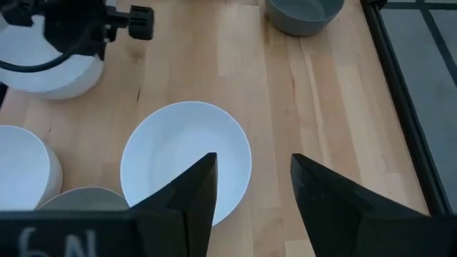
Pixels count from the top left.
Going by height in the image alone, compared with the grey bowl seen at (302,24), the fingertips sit lower.
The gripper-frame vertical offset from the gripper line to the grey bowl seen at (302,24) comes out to 4 inches up.
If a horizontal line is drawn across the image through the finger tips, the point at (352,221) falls below it.
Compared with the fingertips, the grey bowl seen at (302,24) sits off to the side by 5 inches right.
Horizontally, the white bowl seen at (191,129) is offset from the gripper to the left.
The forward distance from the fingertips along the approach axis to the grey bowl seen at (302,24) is 15 inches.
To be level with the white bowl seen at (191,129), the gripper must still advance 9 inches.
